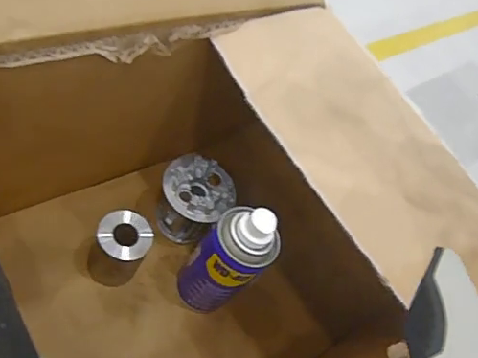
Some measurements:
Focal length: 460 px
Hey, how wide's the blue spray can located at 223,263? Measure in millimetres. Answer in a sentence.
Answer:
The blue spray can located at 223,263 is roughly 42 millimetres across.
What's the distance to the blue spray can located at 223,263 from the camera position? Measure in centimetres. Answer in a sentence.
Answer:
In this image, the depth of the blue spray can located at 223,263 is roughly 29.4 centimetres.
